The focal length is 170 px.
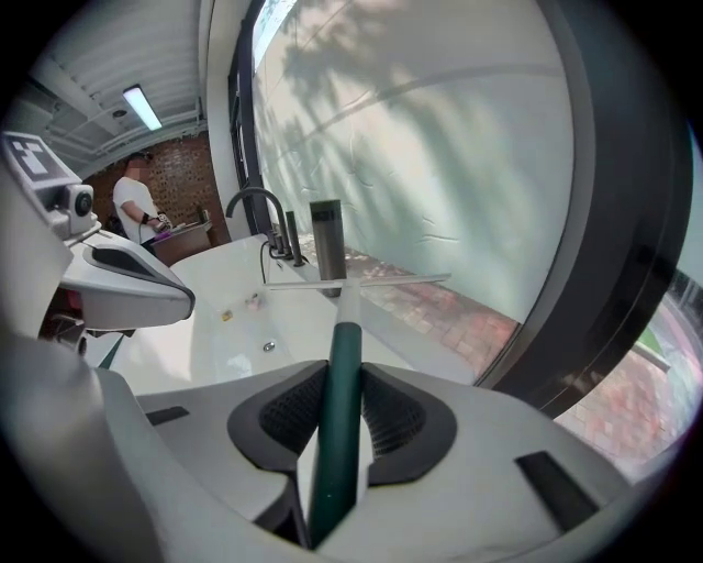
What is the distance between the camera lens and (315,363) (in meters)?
0.098

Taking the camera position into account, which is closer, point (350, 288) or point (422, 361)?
point (350, 288)

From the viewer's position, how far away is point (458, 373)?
0.208 metres

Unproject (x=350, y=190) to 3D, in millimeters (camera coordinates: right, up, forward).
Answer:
(2, 260, 447)

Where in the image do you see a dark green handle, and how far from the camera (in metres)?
(338, 374), 0.095 metres

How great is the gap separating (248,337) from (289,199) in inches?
31.93

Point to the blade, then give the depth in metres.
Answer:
[357,282], 0.170 metres

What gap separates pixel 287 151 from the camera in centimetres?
64.5

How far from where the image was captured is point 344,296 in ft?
0.465

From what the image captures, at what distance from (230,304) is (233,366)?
575 mm

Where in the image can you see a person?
(138,209)

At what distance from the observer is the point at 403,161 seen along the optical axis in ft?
0.961

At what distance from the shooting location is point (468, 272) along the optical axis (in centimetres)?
28.0

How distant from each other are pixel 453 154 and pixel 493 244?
170 millimetres

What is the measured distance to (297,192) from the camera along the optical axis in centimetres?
71.9

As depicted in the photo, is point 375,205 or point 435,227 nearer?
point 435,227

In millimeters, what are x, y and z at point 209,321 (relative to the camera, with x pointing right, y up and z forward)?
(-1002, -291, 956)

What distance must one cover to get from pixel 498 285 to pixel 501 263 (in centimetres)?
4.2

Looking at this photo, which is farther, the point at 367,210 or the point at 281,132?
the point at 281,132

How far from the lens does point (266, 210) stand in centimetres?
124.3
